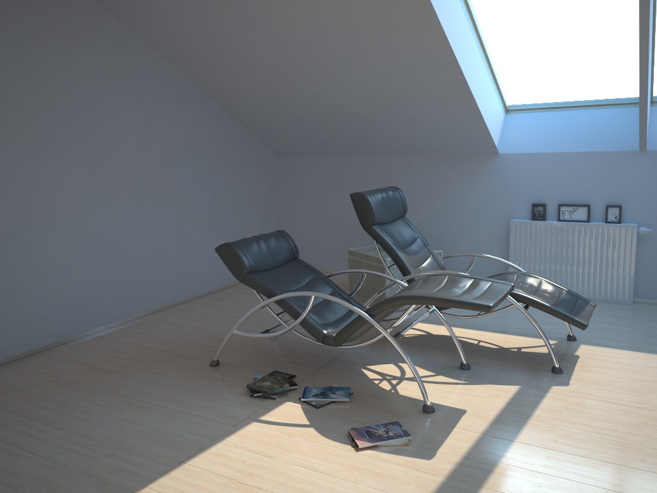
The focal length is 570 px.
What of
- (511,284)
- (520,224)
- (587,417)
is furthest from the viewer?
(520,224)

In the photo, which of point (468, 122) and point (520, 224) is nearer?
point (468, 122)

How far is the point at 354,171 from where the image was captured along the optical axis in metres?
7.04

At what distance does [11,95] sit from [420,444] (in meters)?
3.95

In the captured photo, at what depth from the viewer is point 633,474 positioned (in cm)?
278

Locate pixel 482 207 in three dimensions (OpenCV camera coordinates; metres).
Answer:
(1.71, -0.44, 6.32)

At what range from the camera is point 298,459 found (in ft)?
9.83

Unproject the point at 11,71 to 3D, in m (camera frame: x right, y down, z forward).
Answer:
(-2.46, -1.36, 4.41)

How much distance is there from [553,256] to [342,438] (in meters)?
3.65

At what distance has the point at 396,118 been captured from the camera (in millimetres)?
5879

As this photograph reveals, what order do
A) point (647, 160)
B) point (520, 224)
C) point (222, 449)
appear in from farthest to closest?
point (520, 224) → point (647, 160) → point (222, 449)

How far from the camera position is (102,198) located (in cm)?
520

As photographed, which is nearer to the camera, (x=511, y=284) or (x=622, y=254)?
(x=511, y=284)

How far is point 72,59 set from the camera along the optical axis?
4.86m

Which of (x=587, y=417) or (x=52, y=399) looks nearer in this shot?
(x=587, y=417)

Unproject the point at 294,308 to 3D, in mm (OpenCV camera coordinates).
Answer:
(-234, 431, 3960)

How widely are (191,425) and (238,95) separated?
3.83 meters

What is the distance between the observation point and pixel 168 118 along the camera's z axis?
19.2ft

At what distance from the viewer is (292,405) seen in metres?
3.63

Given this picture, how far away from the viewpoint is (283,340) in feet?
16.0

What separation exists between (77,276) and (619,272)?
5.12m

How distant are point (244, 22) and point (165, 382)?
302 centimetres

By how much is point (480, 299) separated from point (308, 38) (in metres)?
2.77
